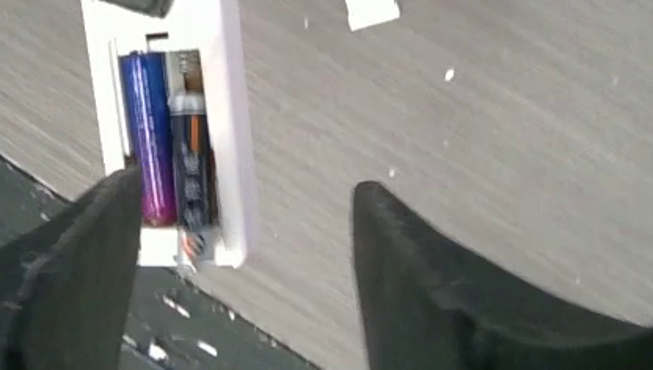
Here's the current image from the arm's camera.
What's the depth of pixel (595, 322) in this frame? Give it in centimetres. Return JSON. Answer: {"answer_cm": 7.9}
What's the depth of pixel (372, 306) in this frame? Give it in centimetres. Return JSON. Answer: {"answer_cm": 12.7}
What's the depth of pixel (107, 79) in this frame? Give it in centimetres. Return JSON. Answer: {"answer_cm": 16.2}
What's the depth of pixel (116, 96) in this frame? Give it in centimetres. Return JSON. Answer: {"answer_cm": 16.4}
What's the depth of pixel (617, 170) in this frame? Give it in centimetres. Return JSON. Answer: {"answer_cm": 37.2}
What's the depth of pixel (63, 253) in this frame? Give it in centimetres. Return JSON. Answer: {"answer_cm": 9.5}
